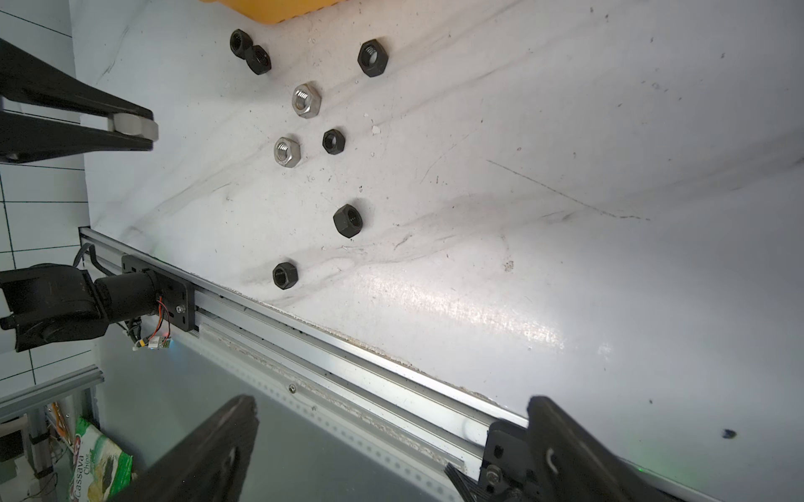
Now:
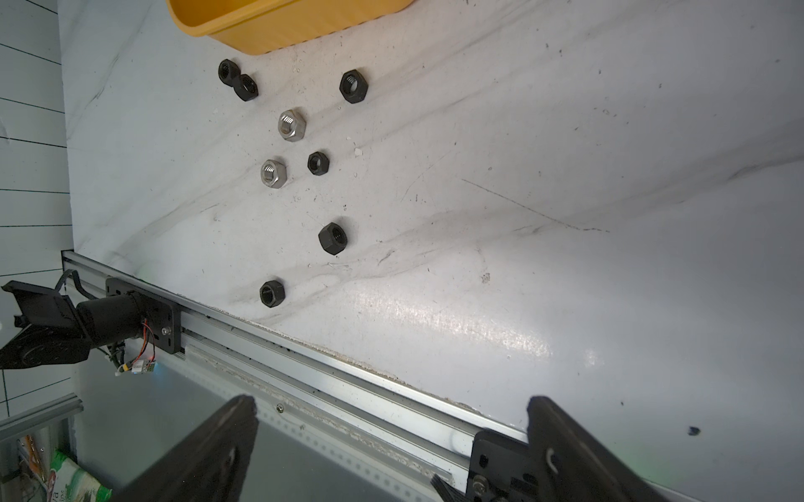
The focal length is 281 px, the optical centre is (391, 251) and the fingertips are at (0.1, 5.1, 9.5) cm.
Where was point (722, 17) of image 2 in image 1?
out of view
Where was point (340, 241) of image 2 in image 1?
[355, 224]
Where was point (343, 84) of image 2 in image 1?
[362, 55]
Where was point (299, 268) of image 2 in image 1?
[312, 250]
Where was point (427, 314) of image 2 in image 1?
[445, 302]
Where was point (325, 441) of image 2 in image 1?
[336, 422]
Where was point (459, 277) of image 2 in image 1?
[481, 264]
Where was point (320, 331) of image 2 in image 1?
[334, 315]
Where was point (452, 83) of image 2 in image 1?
[481, 54]
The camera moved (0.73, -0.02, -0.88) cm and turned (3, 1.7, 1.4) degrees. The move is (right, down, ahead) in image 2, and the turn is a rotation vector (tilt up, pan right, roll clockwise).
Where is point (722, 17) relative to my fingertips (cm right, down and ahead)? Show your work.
Same point in image 1: out of view, so can't triangulate
Estimated depth ≈ 14.6 cm
Right of the camera ≈ 17.2 cm
Down from the camera ≈ -11.3 cm
Offset = (right, down, depth) - fingertips = (17.2, -11.3, 14.6) - (0.1, 5.1, 9.5) = (17.1, -16.4, 5.1) cm
Between the fingers? no
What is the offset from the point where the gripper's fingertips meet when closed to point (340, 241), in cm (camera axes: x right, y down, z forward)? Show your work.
Same point in image 1: (355, 224)
Lens distortion: small
With the camera's turn undone = (355, 224) rotated by (-3, -1.7, -1.4) degrees = (346, 240)
Disparity in x = 346 - 340 = 6 px, too small to triangulate
Estimated depth ≈ 25.7 cm
Right of the camera = (x - centre x) × depth / focal length = (340 - 391) × 25.7 / 281 = -4.7 cm
Down from the camera = (y - centre y) × depth / focal length = (241 - 251) × 25.7 / 281 = -0.9 cm
Offset = (right, down, depth) - fingertips = (-4.7, -0.9, 25.7) - (0.1, 5.1, 9.5) = (-4.8, -6.0, 16.2) cm
Between the fingers? no
